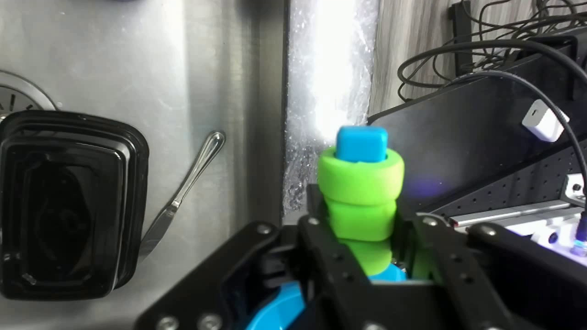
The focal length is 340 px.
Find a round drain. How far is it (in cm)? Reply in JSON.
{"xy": [23, 96], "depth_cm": 34.8}
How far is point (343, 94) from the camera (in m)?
0.311
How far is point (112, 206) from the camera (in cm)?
37.0
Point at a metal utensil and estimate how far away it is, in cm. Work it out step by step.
Pixel: (213, 145)
Edges: (138, 257), (221, 131)
Apparent span = √((221 - 138)² + (257 - 131)²) = 151 px
Physical span ≈ 19.5 cm
Distance = focal length · physical span / apparent span = 340 · 19.5 / 151 = 43.9 cm
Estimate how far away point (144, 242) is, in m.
0.431
